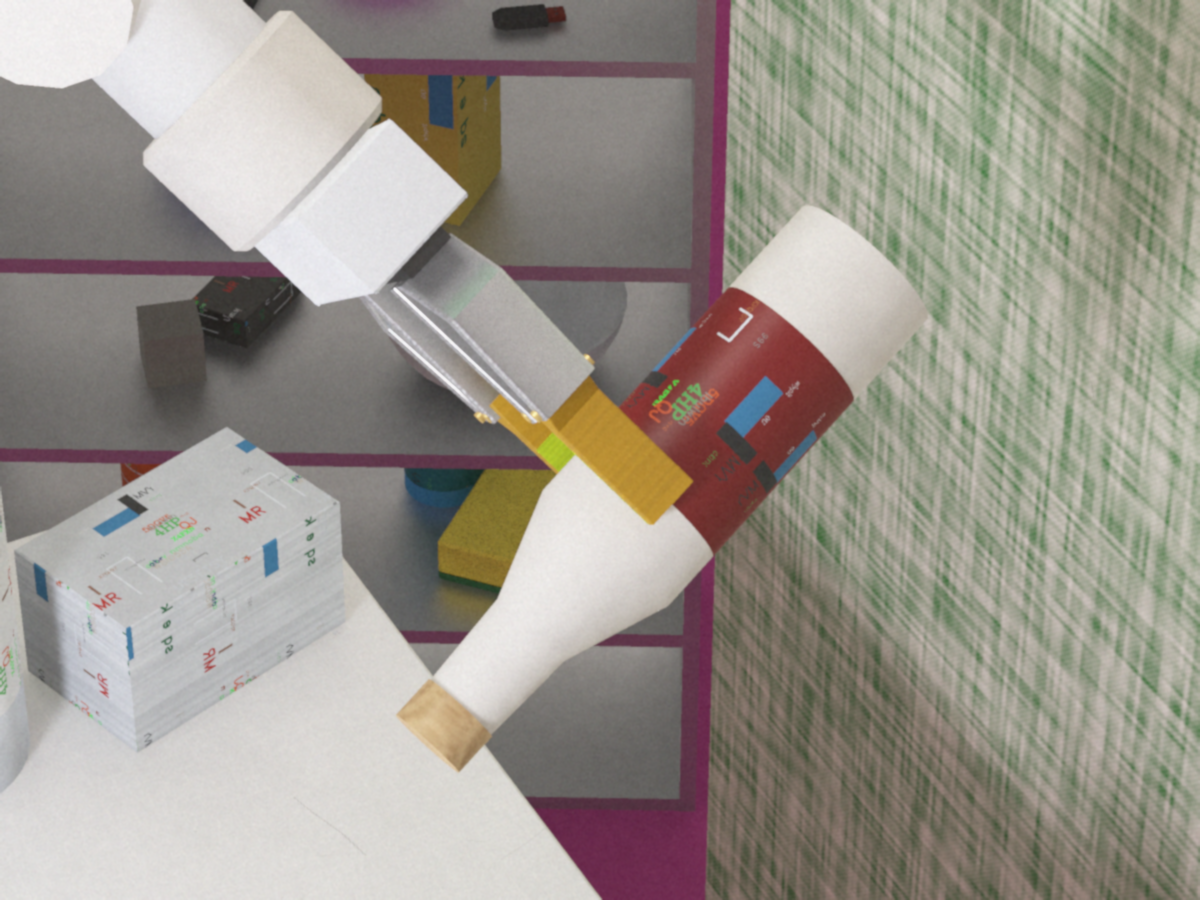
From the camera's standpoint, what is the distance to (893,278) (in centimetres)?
136.5

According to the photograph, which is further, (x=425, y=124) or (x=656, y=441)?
(x=425, y=124)

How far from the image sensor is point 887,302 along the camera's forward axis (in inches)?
53.79

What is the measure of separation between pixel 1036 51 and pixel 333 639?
1.352ft

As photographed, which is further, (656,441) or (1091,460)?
(1091,460)

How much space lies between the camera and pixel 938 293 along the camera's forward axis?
5.707 feet

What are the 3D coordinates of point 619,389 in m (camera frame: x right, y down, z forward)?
(0.014, -0.042, 2.734)

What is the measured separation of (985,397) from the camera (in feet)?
5.67

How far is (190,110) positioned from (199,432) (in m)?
1.39

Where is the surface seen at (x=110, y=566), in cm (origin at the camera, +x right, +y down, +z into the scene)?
(-20.9, 5.0, 167.1)

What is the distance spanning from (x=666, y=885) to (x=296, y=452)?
0.43 m

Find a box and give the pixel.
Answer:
[181, 587]

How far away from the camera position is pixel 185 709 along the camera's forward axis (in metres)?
1.69

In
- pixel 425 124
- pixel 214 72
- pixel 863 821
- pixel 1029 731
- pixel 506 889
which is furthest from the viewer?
pixel 425 124

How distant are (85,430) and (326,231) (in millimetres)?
1436

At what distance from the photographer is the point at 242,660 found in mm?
1707

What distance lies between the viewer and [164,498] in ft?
5.60

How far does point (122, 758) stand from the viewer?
1681mm
